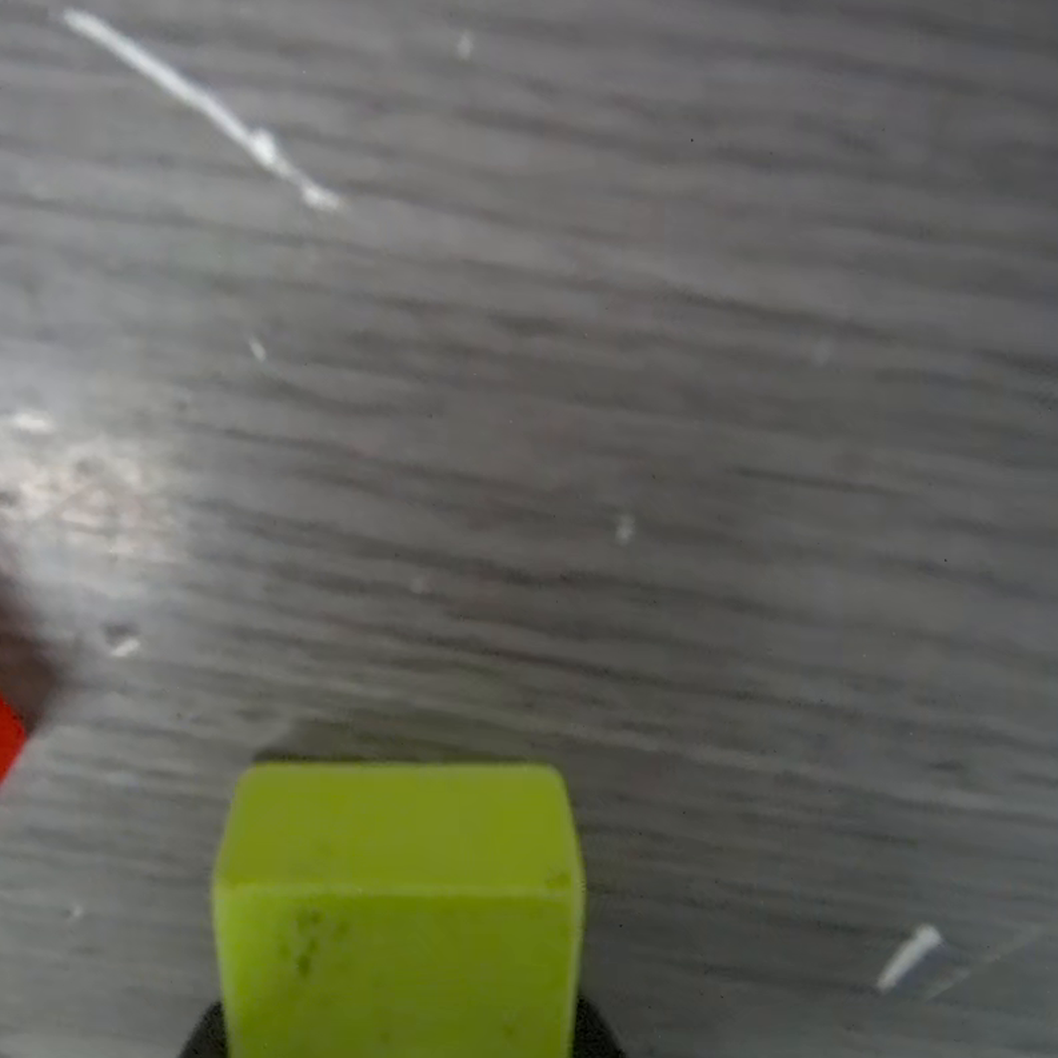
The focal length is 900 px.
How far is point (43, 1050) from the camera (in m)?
0.096
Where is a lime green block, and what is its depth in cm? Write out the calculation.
Position in the image: (400, 878)
Edge pixels: (230, 1045), (570, 1045)
Size in pixels = 570 − 230 = 340 px
True size ≈ 2.9 cm
Depth = focal length × true size ÷ size in pixels = 900 × 2.9 ÷ 340 = 7.7 cm
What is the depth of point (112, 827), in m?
0.083
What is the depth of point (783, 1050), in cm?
9.1
